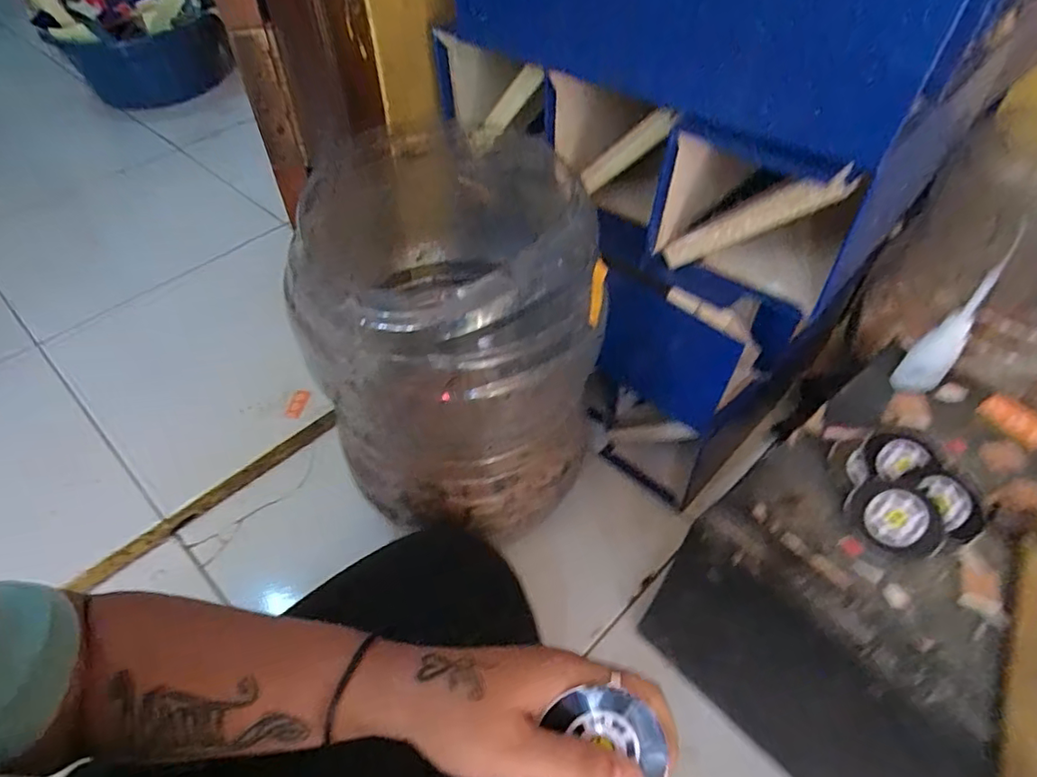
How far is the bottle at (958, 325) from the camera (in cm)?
39.8
